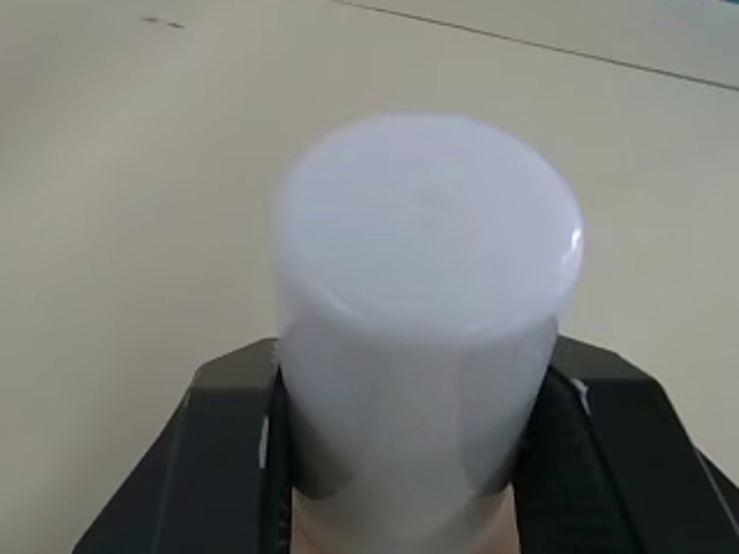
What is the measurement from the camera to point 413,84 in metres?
0.229

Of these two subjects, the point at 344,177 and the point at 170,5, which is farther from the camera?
the point at 170,5

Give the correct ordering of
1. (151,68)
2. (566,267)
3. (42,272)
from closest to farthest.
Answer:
(566,267) → (42,272) → (151,68)

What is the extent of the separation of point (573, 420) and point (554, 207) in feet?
0.058

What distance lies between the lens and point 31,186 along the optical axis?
20.7cm

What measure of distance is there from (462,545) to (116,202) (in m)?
0.137

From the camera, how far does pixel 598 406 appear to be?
0.250 feet

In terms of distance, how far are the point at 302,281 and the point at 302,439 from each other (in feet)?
0.062

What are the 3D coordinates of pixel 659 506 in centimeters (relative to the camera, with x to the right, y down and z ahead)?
(2.1, 1.6, 6.6)

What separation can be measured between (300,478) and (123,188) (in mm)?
134

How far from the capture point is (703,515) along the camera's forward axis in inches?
2.60

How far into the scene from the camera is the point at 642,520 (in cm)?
6.5

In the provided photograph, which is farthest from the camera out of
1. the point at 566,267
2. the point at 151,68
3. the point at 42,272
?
the point at 151,68

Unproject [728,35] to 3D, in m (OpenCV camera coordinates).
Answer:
(0.092, -0.062, 0.240)

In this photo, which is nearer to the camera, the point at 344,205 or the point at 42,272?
the point at 344,205

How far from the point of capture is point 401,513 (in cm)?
8.6

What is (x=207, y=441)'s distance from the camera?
72 mm

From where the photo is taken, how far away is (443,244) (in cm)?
7.3

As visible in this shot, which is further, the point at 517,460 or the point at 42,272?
the point at 42,272

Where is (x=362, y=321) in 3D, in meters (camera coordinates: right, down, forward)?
(-0.001, 0.003, 0.070)

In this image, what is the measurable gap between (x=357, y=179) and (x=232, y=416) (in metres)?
0.022

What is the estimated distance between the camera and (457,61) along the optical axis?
0.234 meters

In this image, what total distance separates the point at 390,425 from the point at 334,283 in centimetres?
1.4
